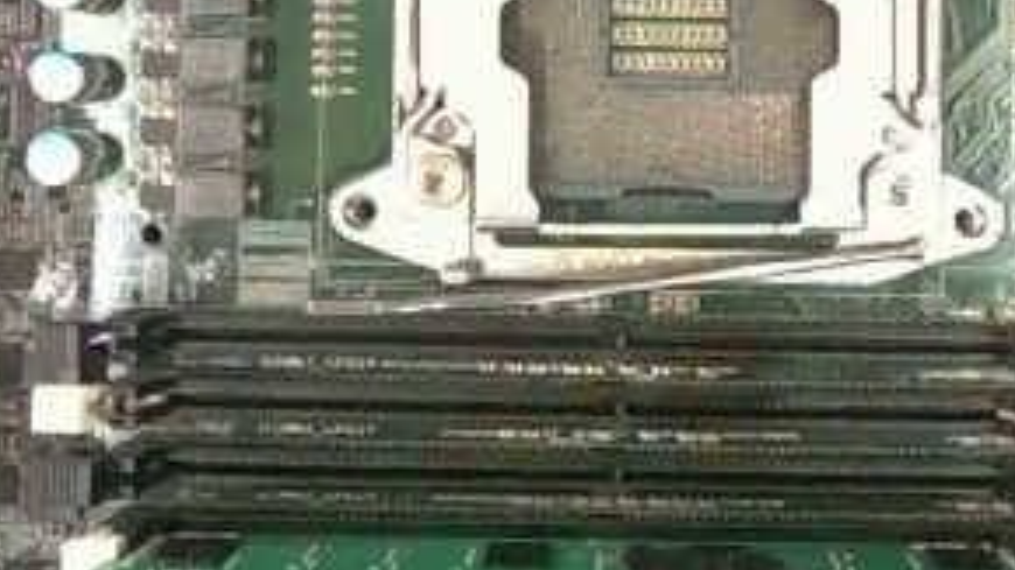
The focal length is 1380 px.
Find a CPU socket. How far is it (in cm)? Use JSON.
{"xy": [670, 12], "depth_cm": 21.4}
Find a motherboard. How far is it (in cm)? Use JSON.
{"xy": [540, 22], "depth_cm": 21.3}
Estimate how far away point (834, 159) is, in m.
0.21
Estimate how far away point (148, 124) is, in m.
0.21
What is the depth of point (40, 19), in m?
0.22
